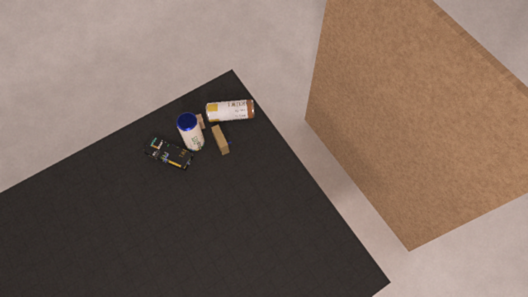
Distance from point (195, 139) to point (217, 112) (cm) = 10.8
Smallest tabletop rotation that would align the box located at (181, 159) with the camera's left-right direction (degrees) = 24
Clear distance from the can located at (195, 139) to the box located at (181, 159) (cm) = 1.1
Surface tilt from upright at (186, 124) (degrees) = 88
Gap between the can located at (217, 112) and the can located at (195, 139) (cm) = 4.2
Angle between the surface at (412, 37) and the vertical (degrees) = 0
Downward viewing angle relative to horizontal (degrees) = 66
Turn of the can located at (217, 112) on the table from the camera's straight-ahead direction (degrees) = 85
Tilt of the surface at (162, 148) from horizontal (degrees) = 0
